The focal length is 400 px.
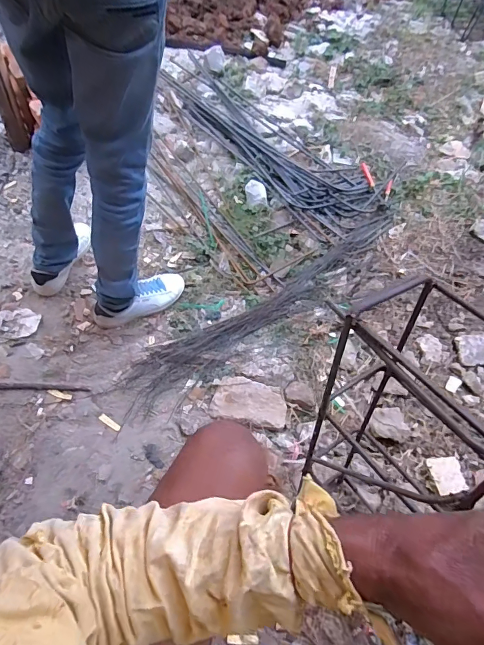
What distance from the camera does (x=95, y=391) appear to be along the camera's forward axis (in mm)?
970

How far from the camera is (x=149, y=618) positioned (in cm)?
24.5

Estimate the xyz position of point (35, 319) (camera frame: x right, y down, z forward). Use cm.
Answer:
(-53.9, -0.7, 104.9)

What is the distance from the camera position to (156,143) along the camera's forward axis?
1501 mm

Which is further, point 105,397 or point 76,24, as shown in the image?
point 105,397

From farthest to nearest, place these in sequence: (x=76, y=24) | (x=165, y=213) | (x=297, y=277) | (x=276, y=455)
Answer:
1. (x=165, y=213)
2. (x=297, y=277)
3. (x=276, y=455)
4. (x=76, y=24)

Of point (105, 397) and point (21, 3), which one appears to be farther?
point (105, 397)

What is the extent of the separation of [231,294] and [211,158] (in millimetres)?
609

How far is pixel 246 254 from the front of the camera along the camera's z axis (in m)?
1.247

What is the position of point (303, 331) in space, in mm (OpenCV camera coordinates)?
(169, 26, 1104)

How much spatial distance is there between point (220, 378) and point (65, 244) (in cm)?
52.9

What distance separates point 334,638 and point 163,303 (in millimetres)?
824

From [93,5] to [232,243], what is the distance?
80.1cm

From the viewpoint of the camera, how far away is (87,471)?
87.0 cm

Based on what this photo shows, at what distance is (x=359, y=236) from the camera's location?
1.250m

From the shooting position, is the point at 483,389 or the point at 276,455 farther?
the point at 483,389

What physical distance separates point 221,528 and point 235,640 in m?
0.655

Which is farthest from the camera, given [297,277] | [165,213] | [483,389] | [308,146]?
[308,146]

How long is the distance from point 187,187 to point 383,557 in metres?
1.347

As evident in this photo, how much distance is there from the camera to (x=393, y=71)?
5.940 feet

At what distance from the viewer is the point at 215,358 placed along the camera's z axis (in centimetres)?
104.2

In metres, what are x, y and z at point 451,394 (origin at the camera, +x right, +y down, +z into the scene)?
(0.529, 0.181, 1.015)

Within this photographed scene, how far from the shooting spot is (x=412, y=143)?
1.571 m
